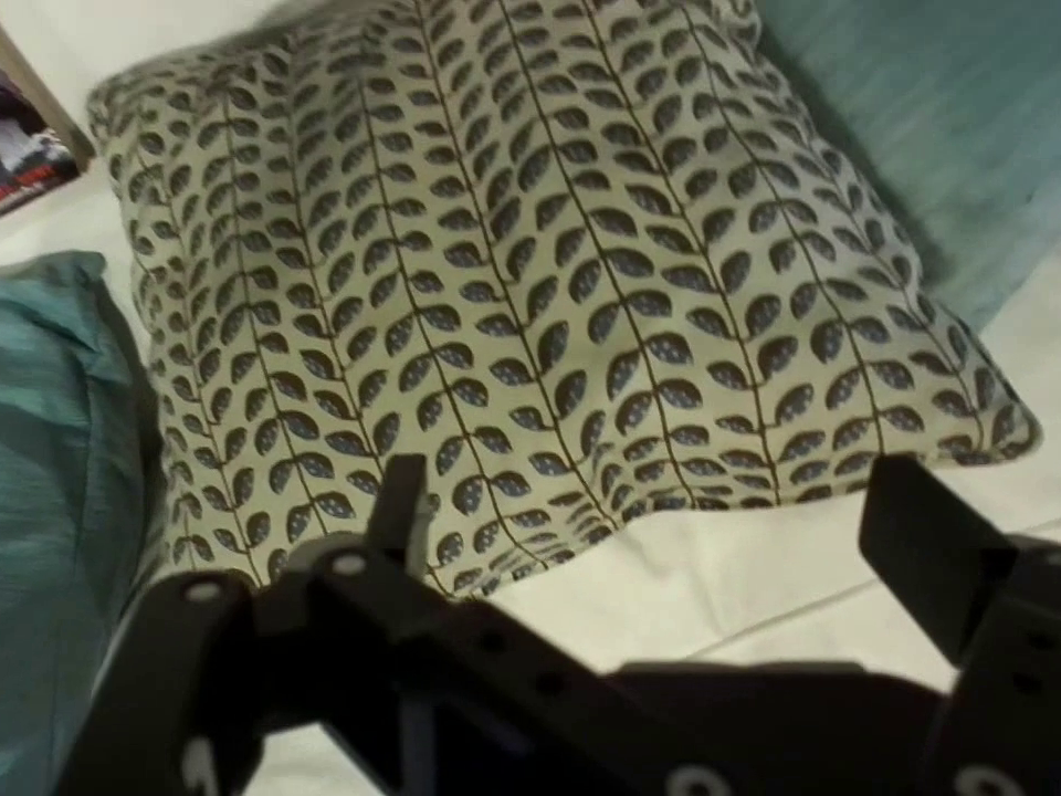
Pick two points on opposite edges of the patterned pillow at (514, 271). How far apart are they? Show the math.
True size: about 38.0 cm
Edges: (151, 364), (865, 182)
Size in the image = sqrt((865 - 151)^2 + (364 - 182)^2) = 737 px
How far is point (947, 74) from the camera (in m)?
0.457
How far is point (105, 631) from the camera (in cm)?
52.3
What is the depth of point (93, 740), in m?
0.083
